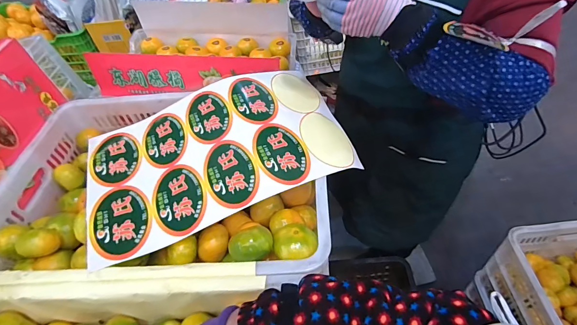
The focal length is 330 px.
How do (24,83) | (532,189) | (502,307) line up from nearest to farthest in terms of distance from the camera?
(502,307), (24,83), (532,189)

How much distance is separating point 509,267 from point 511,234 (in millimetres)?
106

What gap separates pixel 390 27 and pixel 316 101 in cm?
21.3

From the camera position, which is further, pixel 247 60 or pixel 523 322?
pixel 523 322

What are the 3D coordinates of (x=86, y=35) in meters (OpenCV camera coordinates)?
(-0.722, -0.457, 1.174)

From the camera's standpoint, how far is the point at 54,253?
582 millimetres

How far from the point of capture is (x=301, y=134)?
601 millimetres

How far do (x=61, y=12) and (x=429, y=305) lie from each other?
1368mm

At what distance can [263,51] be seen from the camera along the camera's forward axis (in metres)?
0.962

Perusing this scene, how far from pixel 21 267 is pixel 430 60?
765mm

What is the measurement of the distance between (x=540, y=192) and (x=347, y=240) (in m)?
1.041

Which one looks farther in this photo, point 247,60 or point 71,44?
point 71,44

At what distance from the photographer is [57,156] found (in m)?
0.730

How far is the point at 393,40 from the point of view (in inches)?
20.41

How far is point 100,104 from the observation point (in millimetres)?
775

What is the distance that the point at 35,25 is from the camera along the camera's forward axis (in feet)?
4.268

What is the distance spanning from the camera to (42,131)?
700 millimetres

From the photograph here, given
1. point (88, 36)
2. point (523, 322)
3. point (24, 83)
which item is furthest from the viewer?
point (88, 36)

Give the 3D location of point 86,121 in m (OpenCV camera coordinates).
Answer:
(-0.479, -0.098, 0.787)

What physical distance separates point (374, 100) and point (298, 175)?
0.993ft

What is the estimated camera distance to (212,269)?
46.7 cm

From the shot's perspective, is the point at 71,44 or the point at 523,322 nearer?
the point at 523,322

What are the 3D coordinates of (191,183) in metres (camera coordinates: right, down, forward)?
(-0.164, 0.035, 0.565)
